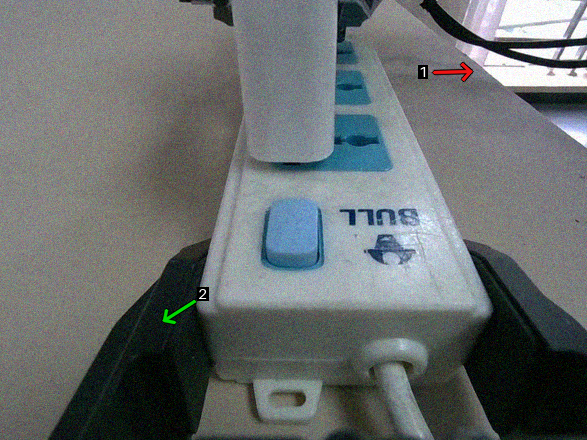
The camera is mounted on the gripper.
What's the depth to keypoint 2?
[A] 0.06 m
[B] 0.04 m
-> [A] 0.06 m
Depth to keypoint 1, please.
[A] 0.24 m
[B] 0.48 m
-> [A] 0.24 m
